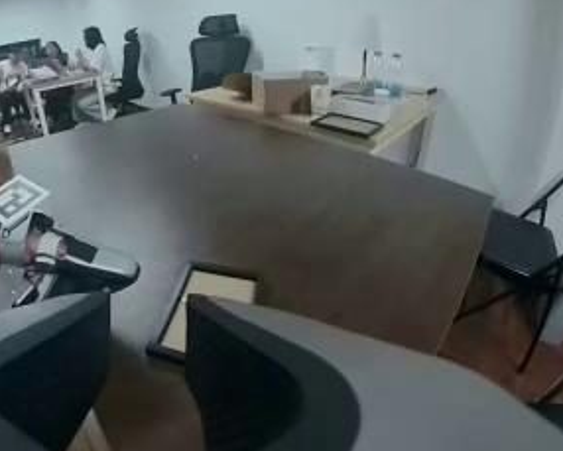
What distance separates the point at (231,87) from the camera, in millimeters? 1181 mm
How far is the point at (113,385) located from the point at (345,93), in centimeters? 108.8 cm
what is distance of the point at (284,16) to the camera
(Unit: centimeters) 160.3 cm
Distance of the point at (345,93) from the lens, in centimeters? 105.5 cm
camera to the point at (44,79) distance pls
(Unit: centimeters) 177.5 cm
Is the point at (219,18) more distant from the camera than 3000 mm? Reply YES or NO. NO
